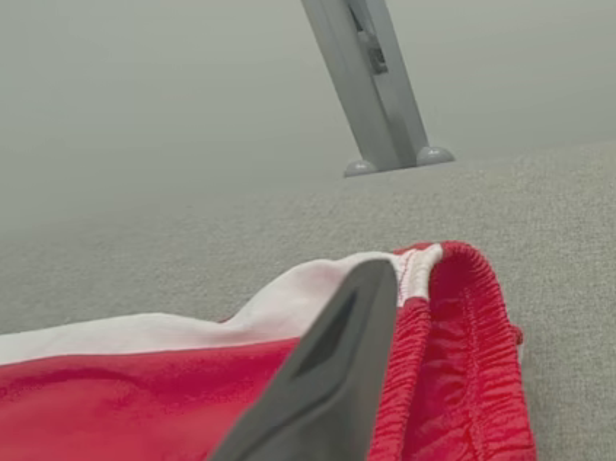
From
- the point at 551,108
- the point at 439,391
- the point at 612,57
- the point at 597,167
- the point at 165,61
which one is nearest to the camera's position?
the point at 439,391

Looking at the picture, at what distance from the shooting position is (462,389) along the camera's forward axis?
0.21 meters

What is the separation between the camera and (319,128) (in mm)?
760

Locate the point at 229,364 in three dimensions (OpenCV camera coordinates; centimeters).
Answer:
(-2.6, 4.6, 26.9)

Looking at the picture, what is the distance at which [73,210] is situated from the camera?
0.92 metres

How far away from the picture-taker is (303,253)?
37.7 cm

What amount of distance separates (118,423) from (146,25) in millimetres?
546

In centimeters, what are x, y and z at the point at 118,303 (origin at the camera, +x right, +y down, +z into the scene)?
(-8.9, 3.5, 39.4)

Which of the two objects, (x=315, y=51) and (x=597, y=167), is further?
(x=315, y=51)

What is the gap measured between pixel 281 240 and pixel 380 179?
0.244 ft

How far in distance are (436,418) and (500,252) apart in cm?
13.0

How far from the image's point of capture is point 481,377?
20.9 cm

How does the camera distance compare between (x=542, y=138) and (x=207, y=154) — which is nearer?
(x=542, y=138)

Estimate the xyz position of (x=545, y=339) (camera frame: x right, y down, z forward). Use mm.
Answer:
(84, 41, 254)

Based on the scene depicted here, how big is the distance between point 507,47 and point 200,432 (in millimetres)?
505

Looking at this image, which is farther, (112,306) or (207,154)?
(207,154)

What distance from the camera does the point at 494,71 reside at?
0.67 metres

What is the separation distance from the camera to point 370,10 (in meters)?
0.68

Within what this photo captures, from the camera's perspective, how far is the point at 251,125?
782 millimetres

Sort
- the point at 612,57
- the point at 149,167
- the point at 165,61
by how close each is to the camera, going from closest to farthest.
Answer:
the point at 612,57 → the point at 165,61 → the point at 149,167

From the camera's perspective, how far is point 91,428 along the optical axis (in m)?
0.28

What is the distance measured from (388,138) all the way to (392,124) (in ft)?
0.06

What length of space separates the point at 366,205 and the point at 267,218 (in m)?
0.06
